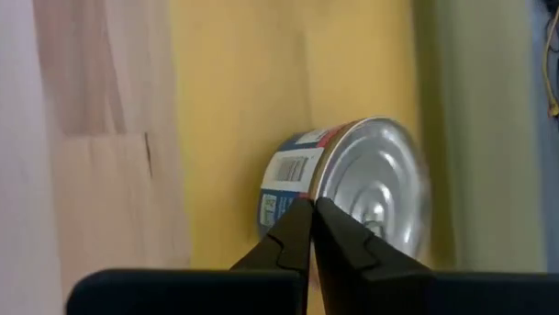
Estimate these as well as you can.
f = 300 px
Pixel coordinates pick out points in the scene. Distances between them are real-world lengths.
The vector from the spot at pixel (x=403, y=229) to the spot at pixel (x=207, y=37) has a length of 14.1 centimetres.
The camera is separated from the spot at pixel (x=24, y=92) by 12.6 centimetres.
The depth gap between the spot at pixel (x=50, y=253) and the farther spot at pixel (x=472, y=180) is 5.9 centimetres.
